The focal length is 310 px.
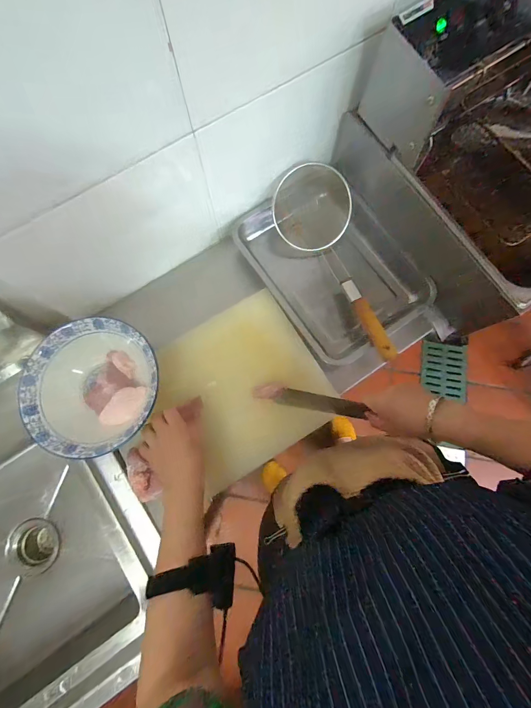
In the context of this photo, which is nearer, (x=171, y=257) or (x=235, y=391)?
(x=235, y=391)

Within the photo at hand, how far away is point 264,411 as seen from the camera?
0.569 m

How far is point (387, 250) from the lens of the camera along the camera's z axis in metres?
0.623

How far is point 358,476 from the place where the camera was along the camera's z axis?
41.2 cm

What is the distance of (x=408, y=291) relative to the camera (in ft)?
2.022

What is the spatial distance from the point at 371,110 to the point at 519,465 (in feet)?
1.785

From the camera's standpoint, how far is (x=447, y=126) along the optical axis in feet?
1.636

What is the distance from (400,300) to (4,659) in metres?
1.045

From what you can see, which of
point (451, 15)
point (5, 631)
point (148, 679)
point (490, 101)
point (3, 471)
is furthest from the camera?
point (3, 471)

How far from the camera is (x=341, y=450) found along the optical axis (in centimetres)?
47.0

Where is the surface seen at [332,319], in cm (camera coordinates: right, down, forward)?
(13.5, -6.8, 62.6)

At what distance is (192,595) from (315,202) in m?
0.687

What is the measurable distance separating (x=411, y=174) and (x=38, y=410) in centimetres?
70.6

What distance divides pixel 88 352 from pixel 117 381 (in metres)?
0.071

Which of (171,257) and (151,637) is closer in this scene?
(151,637)

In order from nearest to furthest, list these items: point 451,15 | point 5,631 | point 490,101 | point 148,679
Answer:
point 148,679
point 451,15
point 490,101
point 5,631

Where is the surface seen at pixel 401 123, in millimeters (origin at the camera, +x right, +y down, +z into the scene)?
(203, -345, 467)

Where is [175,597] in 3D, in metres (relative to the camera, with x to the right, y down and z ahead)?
(-0.100, 0.270, 0.347)

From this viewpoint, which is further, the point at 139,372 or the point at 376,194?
the point at 376,194

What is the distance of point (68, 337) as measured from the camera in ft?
1.717

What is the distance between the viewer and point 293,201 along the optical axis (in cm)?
64.6

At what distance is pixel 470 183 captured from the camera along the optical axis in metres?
0.517

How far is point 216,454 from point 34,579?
0.522 metres
